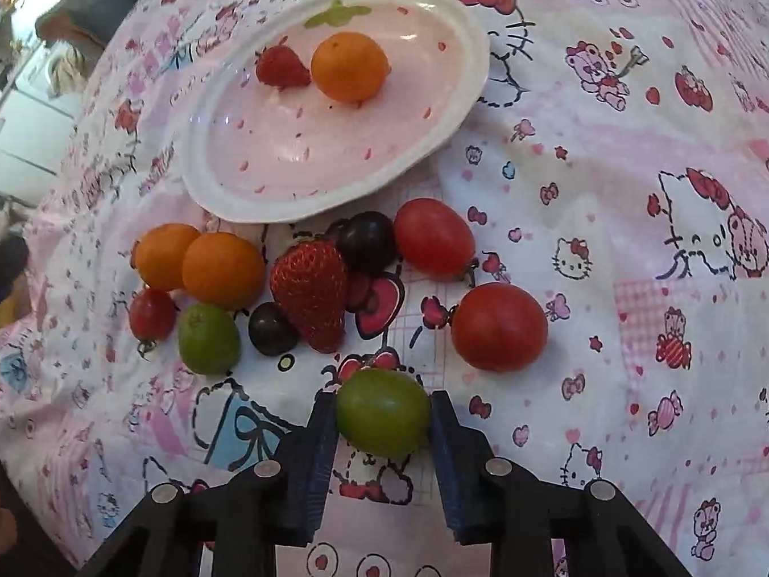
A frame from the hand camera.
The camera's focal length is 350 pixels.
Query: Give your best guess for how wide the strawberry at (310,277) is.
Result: Looks like 31 mm.
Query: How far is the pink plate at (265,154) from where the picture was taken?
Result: It's about 194 mm away.
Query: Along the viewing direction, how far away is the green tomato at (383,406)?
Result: Around 107 mm.
